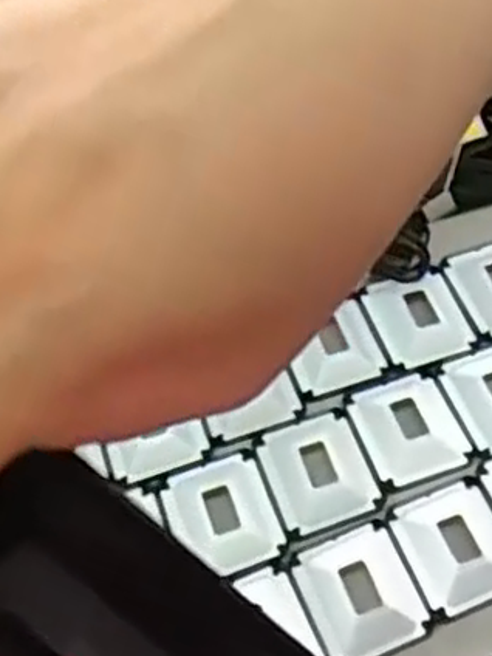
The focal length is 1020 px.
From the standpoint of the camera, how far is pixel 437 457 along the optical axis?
67.4cm

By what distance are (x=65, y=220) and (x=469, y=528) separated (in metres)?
0.59

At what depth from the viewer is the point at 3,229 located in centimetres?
10.9

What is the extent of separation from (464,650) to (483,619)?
0.076 ft

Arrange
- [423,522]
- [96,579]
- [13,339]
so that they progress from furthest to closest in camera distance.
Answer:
[423,522], [96,579], [13,339]

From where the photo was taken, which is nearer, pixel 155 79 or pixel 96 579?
pixel 155 79

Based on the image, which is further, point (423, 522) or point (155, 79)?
point (423, 522)

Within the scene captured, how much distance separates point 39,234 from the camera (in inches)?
4.30

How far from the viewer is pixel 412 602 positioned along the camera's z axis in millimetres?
627

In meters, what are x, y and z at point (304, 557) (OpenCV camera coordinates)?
(0.037, 0.145, 0.646)

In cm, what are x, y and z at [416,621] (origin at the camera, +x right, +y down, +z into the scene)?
(10.5, 17.9, 62.0)

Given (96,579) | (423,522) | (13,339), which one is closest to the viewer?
(13,339)

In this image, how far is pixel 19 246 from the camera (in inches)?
4.27

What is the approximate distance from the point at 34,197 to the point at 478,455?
60.3cm

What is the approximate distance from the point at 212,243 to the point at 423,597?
55.0cm

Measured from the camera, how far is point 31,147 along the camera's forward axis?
0.11 m

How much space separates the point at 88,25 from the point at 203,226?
3.0 cm

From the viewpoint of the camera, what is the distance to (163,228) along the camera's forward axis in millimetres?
114

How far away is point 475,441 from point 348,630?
6.20 inches

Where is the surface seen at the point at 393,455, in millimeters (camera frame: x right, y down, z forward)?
(99, 85, 674)

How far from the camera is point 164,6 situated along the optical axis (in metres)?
0.12

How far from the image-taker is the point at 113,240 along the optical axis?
0.11 m
